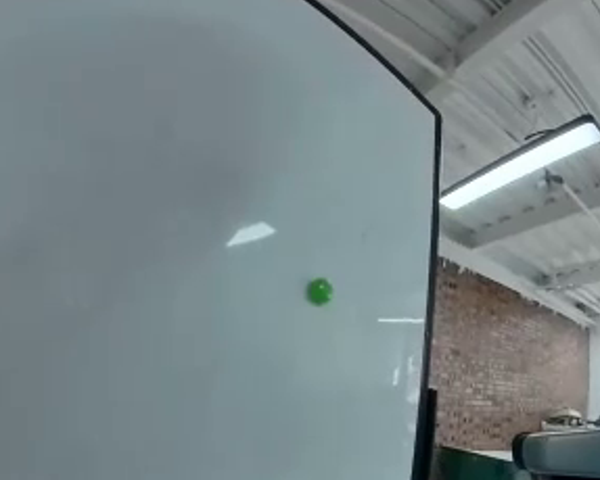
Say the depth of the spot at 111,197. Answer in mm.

330

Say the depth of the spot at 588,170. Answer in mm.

2353

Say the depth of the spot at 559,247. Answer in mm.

3445

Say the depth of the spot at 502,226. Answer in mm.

3488

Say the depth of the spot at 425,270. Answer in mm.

586

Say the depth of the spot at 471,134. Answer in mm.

2586

